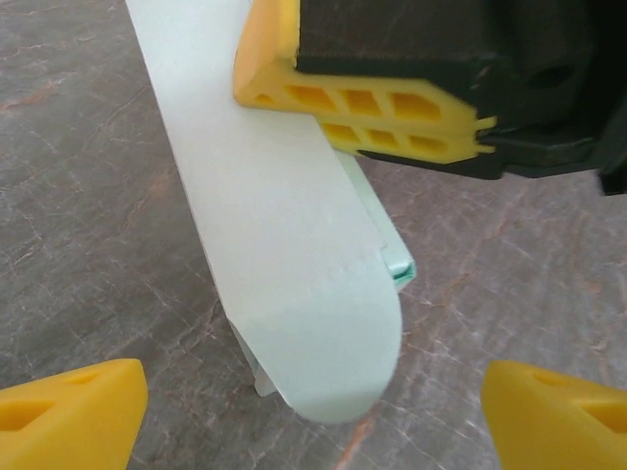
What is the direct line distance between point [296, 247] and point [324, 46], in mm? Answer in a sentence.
Point [296, 247] and point [324, 46] sit about 41 mm from each other.
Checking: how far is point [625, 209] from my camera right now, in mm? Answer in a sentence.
From where the picture was taken, point [625, 209] is about 309 mm away.
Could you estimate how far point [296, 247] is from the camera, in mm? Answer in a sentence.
The distance between the lens and point [296, 247] is 86 mm.
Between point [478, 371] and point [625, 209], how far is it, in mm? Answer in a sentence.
A straight line from point [625, 209] to point [478, 371] would be 217 mm long.
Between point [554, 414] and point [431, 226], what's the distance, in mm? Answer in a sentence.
Point [554, 414] and point [431, 226] are 192 mm apart.
